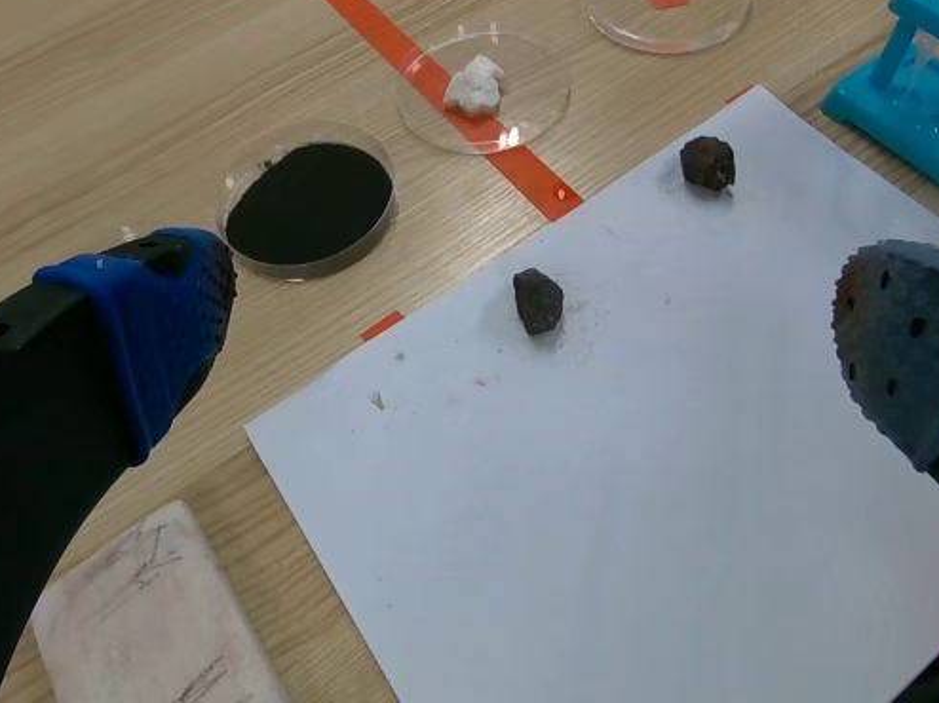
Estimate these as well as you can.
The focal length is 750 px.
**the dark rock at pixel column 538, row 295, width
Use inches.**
0.7in

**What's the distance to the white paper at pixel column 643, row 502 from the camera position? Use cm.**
27.6cm

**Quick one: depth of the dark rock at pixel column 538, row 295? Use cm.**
30.8cm

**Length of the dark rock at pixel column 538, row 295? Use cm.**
2.7cm

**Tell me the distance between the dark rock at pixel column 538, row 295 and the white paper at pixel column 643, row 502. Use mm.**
89mm

